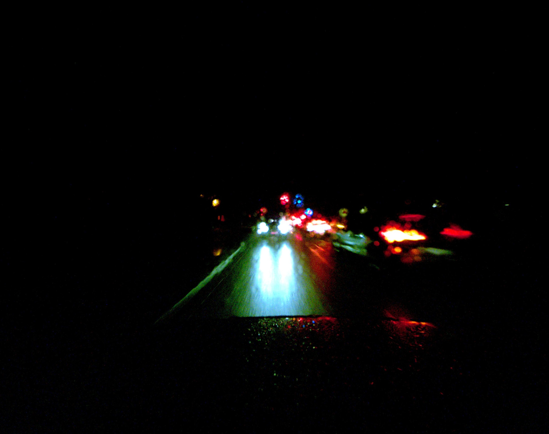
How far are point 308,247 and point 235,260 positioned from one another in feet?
14.0

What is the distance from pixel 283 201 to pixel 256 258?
138ft

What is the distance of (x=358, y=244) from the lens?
622 centimetres

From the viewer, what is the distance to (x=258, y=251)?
9.64 metres

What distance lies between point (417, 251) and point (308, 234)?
9451 mm

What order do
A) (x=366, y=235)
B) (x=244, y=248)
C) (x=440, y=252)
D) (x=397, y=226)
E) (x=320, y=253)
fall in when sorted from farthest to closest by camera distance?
(x=244, y=248)
(x=320, y=253)
(x=366, y=235)
(x=397, y=226)
(x=440, y=252)

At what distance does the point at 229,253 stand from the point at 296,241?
19.1 ft

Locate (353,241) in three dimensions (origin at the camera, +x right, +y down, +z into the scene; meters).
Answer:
(2.59, 0.72, 6.38)

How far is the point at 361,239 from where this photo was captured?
588cm

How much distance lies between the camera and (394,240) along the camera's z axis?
4493mm

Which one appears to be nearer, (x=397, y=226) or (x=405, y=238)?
(x=405, y=238)

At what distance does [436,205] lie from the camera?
194 ft

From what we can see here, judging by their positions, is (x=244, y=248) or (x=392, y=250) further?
(x=244, y=248)

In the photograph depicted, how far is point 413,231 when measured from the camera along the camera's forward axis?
4.30 m

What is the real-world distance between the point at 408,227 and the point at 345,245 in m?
2.85

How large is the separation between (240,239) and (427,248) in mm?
11857

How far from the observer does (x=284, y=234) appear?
48.4 ft

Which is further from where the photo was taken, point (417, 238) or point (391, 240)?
point (391, 240)

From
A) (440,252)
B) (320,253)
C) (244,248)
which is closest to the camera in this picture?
(440,252)

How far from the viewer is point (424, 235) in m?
4.18

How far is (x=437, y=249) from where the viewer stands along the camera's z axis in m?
4.15

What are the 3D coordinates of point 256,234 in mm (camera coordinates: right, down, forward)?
(-1795, 1401, 17788)

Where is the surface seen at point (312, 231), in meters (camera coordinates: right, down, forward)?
(2.60, 0.89, 13.60)
